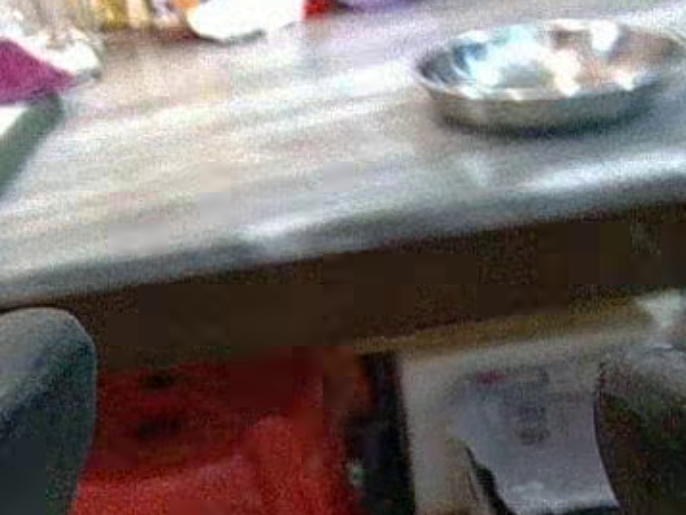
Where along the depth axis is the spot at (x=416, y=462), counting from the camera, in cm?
104.5

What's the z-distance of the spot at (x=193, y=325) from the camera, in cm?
40.9

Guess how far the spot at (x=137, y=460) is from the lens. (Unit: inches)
24.6

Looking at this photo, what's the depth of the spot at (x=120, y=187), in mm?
462

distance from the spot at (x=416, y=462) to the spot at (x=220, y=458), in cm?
48.3

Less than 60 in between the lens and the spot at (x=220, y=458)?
Yes.

